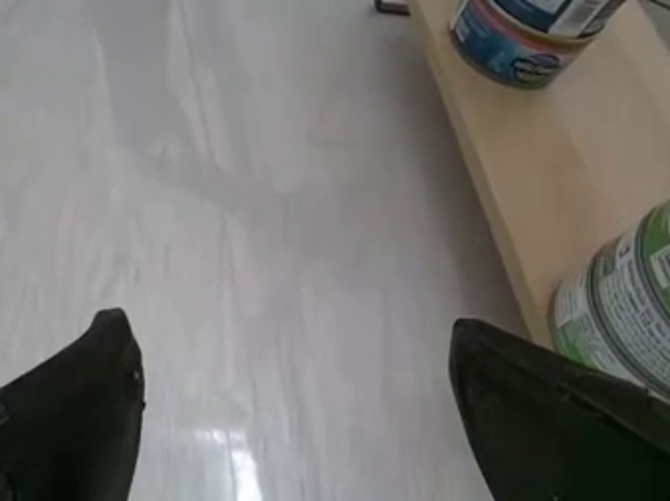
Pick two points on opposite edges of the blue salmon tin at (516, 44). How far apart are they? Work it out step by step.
Physical span ~ 7.3 cm
Edges: (458, 11), (561, 70)
Span in pixels = sqrt((561 - 458)**2 + (70 - 11)**2) = 119 px
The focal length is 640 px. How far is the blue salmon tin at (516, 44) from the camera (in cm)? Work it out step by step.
Depth = focal length * physical span / span in pixels = 640 * 7.3 / 119 = 39.3 cm
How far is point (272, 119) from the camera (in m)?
0.411
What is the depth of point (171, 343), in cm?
31.9
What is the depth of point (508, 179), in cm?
36.3
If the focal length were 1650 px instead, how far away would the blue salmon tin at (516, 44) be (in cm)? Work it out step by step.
Depth = focal length * physical span / span in pixels = 1650 * 7.3 / 119 = 101.2 cm
